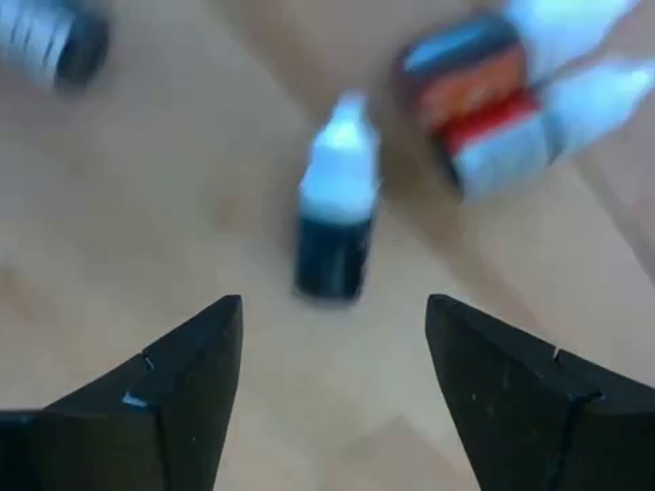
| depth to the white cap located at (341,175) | 0.103 metres |
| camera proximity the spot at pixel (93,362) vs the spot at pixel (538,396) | the spot at pixel (538,396) |
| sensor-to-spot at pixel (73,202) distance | 0.113 metres |
